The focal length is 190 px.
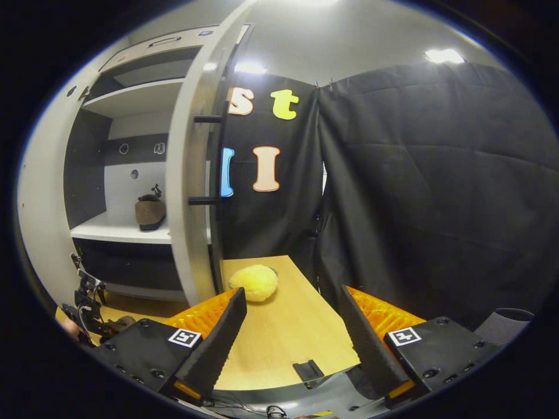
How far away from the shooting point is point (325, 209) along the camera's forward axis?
1.073 metres

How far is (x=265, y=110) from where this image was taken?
95.0cm

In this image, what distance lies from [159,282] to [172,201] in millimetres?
490

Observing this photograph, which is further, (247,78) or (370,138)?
(247,78)

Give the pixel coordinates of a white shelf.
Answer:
(110, 232)

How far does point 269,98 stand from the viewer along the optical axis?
3.081 ft

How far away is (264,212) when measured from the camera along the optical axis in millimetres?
1079

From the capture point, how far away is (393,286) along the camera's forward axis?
0.672 metres

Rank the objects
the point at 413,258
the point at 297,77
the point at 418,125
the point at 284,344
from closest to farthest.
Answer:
the point at 284,344
the point at 418,125
the point at 413,258
the point at 297,77

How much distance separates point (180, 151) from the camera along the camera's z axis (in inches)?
5.29

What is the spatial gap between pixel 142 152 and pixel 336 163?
36.88 inches

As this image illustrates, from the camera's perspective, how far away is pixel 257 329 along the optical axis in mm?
447

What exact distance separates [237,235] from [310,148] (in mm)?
736

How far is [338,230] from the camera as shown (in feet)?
3.269

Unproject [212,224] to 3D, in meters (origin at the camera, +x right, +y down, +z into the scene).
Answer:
(-0.147, 0.036, 0.382)

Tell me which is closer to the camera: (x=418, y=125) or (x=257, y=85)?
(x=418, y=125)

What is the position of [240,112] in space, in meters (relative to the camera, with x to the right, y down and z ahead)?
(-0.229, -0.613, 0.885)

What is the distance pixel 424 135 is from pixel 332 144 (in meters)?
0.547
